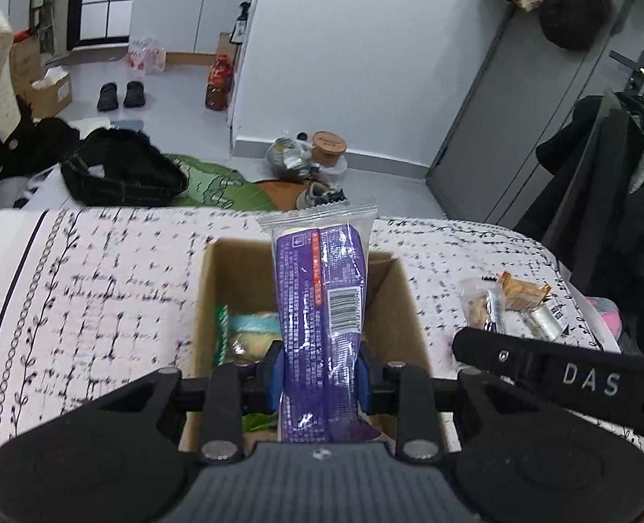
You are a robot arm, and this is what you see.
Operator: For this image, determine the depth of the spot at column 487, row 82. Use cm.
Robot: 118.0cm
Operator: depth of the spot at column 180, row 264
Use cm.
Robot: 33.6cm
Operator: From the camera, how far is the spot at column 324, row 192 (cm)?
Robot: 109.6cm
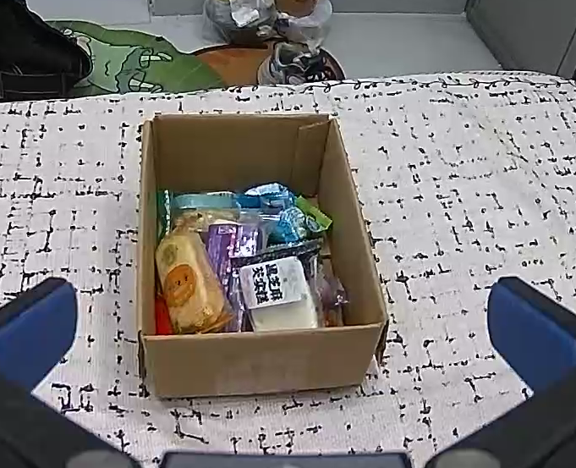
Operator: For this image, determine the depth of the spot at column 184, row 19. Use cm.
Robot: 153.9cm
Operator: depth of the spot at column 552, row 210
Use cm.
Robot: 59.0cm
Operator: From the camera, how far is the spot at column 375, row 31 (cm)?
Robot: 163.6cm
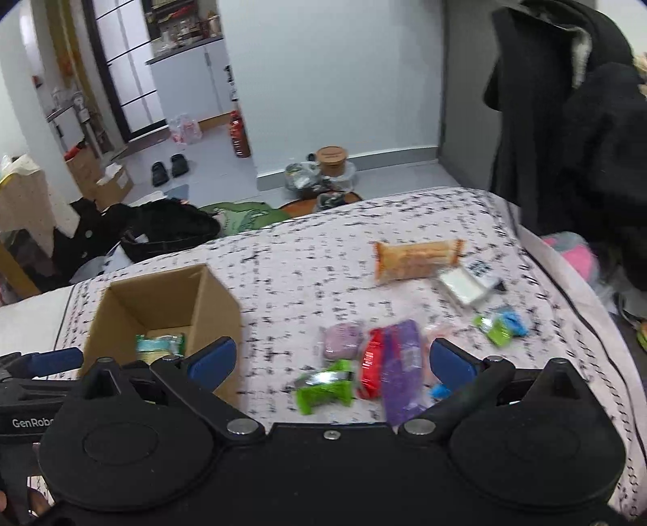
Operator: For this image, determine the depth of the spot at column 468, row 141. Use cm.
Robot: 113.6cm
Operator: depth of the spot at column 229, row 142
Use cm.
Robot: 188.0cm
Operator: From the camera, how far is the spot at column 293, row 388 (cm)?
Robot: 29.2cm
